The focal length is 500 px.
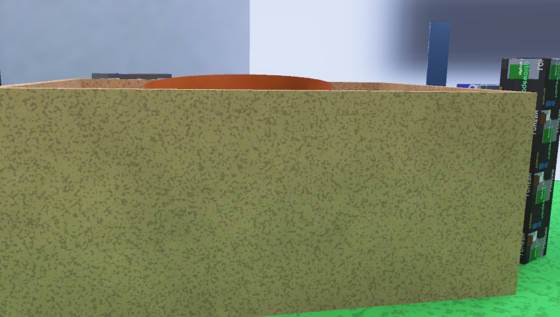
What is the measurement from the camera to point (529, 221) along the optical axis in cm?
48.1

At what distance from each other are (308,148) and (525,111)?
0.18m

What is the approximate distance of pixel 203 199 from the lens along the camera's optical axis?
0.35 metres

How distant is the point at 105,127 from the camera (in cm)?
33.2

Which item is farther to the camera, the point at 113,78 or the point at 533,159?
the point at 113,78

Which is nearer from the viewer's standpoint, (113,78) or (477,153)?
(477,153)

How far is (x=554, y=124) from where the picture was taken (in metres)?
0.48

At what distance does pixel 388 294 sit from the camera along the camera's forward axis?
15.65 inches

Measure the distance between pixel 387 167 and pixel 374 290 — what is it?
0.10 meters

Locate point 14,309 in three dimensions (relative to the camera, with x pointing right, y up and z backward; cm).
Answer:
(-18.1, -10.3, -34.0)

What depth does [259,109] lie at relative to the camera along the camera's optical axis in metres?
0.35

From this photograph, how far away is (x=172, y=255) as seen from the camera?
14.03 inches

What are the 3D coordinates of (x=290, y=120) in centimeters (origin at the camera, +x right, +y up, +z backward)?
(0.7, 2.7, -35.6)

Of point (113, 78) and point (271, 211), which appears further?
point (113, 78)

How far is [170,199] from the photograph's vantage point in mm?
349

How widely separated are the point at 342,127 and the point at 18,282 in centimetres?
24.9

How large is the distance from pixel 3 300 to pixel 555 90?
496 millimetres

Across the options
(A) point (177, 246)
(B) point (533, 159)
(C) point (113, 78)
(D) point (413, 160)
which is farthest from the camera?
(C) point (113, 78)

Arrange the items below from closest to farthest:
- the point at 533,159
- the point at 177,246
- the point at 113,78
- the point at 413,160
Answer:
the point at 177,246 < the point at 413,160 < the point at 533,159 < the point at 113,78

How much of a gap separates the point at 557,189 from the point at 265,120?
654 mm

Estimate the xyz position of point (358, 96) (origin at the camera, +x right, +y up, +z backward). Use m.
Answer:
(0.057, 0.045, -0.364)

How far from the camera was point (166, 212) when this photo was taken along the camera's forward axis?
350 millimetres

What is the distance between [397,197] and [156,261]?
0.610 ft
